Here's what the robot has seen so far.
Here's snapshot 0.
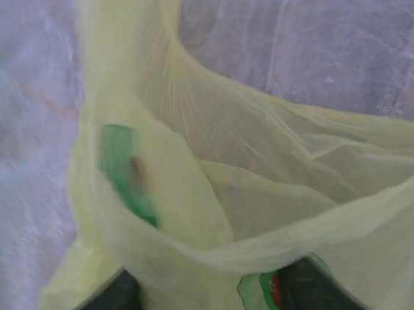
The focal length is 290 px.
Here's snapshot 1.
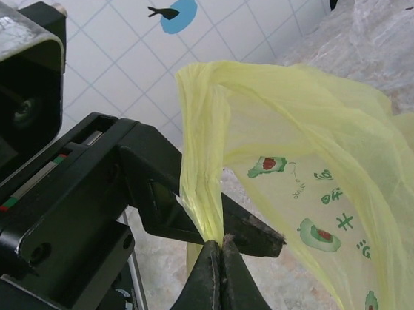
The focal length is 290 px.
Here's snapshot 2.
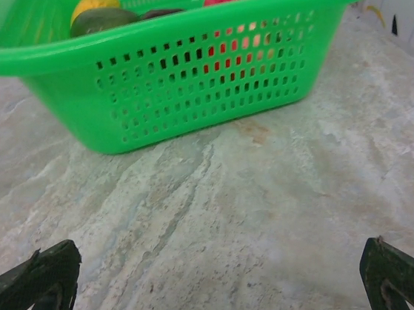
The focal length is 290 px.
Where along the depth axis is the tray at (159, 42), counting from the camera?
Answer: approx. 0.142 meters
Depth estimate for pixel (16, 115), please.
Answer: approx. 0.274 meters
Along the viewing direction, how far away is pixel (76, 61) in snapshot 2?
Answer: approx. 0.130 meters
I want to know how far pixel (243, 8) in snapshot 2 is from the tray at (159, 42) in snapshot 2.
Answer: approx. 0.046 meters
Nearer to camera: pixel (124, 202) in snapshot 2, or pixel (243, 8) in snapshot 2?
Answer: pixel (243, 8) in snapshot 2
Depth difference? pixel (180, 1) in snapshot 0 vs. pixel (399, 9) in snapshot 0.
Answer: approx. 0.022 meters
